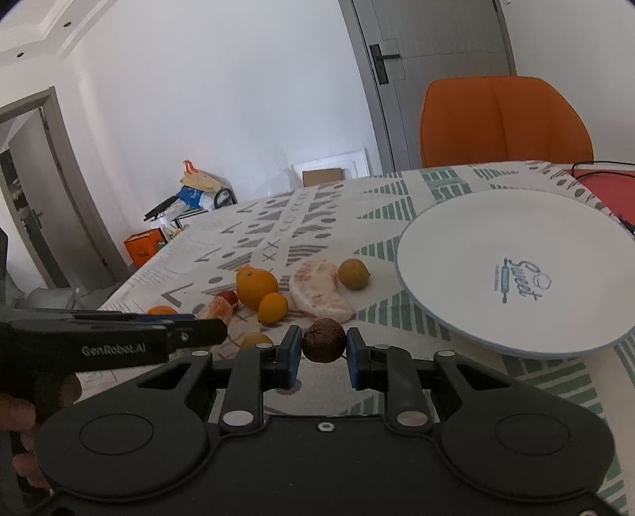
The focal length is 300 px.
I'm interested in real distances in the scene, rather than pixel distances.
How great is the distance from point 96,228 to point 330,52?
8.008 feet

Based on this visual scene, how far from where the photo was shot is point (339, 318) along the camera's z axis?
0.223 m

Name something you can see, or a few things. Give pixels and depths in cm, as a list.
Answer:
- white plate (516, 274): 20.6 cm
- small dark brown round fruit (324, 340): 12.5 cm

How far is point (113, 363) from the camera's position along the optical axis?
10.5 cm

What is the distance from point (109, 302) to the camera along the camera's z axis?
0.371m

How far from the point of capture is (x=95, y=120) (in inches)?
68.74

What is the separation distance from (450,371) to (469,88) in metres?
0.775

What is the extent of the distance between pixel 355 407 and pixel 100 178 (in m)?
2.886

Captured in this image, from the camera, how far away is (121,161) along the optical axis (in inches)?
76.76

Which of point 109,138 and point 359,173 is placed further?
point 109,138

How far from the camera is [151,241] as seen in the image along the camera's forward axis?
2.145m

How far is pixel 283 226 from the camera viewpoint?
16.09 inches

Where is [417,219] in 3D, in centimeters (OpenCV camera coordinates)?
(8.1, -3.8, 25.2)

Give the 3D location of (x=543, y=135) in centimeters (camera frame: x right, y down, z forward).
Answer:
(55.2, -32.4, 55.2)

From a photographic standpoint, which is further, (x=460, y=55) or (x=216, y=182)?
(x=216, y=182)

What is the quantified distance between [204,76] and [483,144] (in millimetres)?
1713

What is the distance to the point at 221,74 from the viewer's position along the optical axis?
1.489m

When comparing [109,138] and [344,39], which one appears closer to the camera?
[344,39]
